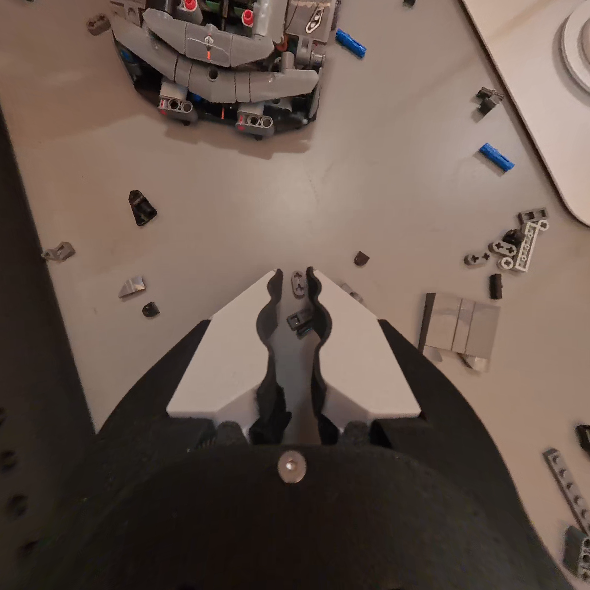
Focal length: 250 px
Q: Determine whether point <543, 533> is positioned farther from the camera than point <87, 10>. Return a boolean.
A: False
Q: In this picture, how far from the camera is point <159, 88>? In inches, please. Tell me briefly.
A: I'd estimate 6.3 inches.
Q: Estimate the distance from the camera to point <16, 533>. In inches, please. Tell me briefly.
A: That's 4.6 inches.
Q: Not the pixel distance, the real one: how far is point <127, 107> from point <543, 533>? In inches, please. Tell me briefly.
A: I'd say 14.4 inches.
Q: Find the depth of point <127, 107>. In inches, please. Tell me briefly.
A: Maybe 6.5 inches.
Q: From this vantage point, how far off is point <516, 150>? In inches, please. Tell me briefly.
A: 6.7 inches.
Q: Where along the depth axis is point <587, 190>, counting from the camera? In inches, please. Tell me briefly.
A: Approximately 6.5 inches.
